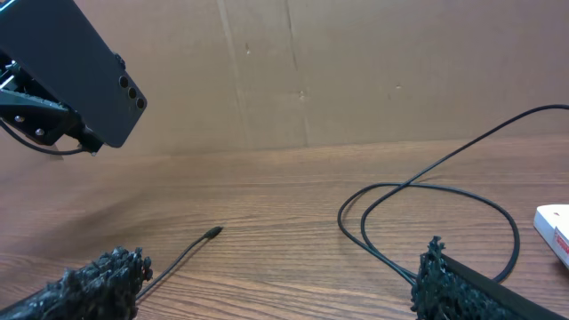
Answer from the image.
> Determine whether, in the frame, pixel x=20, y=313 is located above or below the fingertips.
below
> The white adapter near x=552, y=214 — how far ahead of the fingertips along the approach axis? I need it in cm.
18.6 cm
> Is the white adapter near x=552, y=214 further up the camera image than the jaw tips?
yes
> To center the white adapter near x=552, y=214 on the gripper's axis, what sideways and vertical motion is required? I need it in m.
right by 0.290 m, down by 0.112 m
